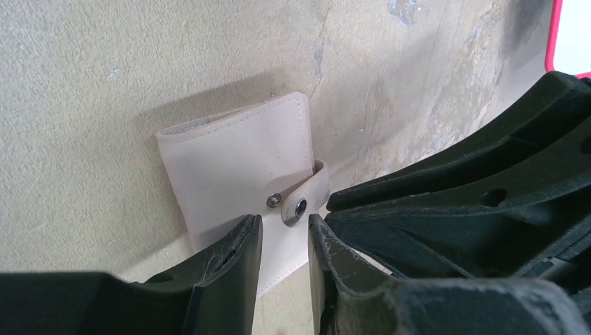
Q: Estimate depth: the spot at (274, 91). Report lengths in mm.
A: approx. 156 millimeters
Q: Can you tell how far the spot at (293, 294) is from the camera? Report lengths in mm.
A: approx. 219 millimeters
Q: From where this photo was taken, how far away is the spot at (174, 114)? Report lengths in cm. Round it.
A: approx. 13 centimeters
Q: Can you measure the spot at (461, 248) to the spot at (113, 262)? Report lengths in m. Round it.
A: approx. 0.16 meters
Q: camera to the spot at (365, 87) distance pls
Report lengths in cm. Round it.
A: approx. 20 centimeters
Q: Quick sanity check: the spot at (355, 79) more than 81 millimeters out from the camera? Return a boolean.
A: true
